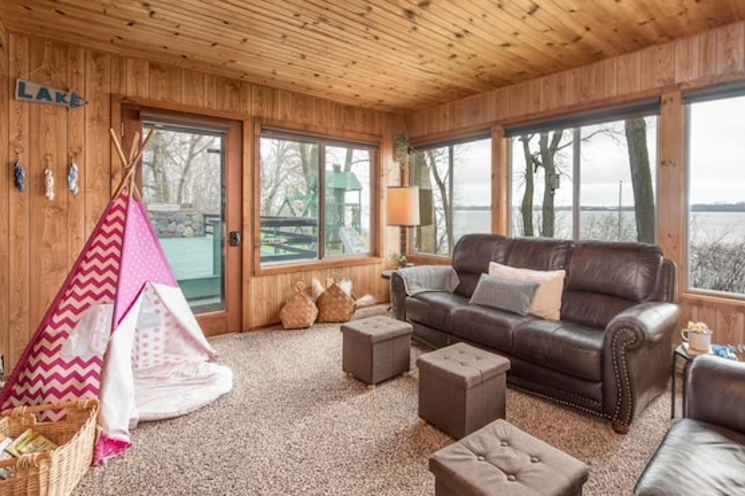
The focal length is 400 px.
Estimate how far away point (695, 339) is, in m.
2.262
